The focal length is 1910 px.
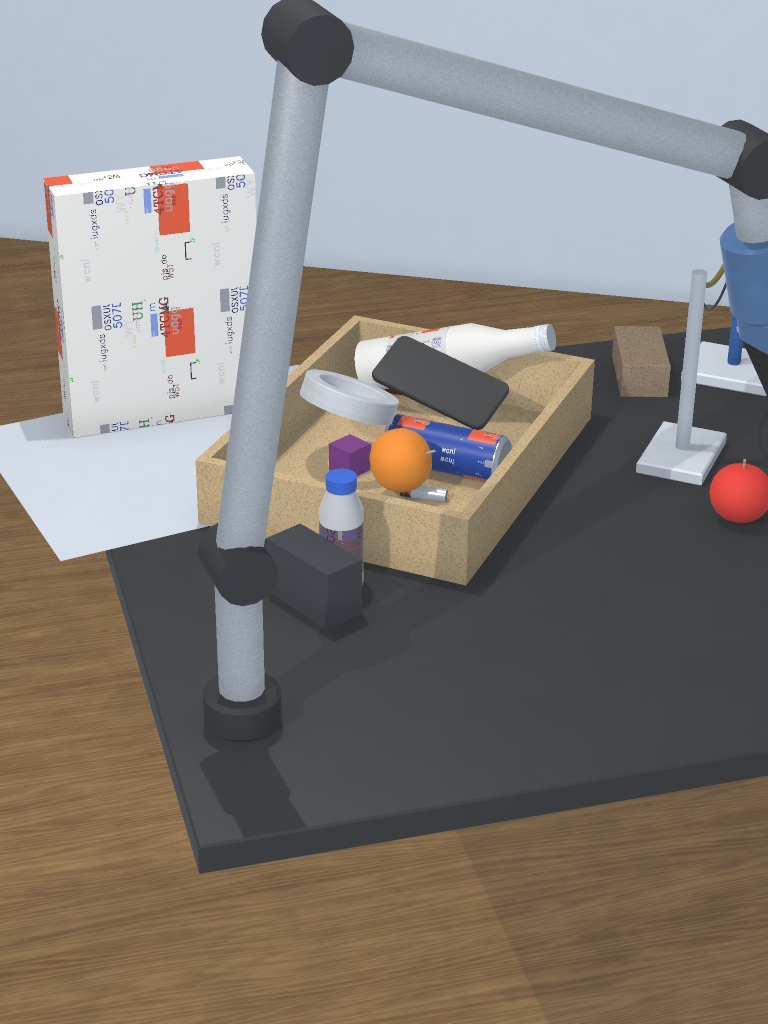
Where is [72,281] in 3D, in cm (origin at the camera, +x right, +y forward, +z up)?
(-33.8, 206.5, 25.0)

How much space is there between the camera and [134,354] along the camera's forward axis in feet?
6.995

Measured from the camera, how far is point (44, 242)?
4760 millimetres

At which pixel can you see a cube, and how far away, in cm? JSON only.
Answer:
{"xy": [350, 454], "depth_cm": 205.6}

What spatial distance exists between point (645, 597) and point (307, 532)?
1.110 ft

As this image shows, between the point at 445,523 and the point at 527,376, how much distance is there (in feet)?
1.287

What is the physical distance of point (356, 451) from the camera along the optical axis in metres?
2.062

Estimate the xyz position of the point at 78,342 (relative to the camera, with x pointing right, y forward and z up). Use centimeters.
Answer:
(-33.7, 210.1, 18.7)

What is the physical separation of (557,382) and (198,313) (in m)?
0.418

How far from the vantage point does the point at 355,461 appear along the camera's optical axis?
2.067m

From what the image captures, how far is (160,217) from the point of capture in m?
2.065

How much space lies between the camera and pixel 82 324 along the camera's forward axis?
209.3 centimetres

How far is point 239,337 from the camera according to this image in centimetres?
216.8

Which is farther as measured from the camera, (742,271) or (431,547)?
(431,547)

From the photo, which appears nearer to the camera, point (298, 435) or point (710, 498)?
point (710, 498)

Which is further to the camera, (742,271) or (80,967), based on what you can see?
(80,967)

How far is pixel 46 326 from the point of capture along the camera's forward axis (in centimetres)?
432.1

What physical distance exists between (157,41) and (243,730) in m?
3.098
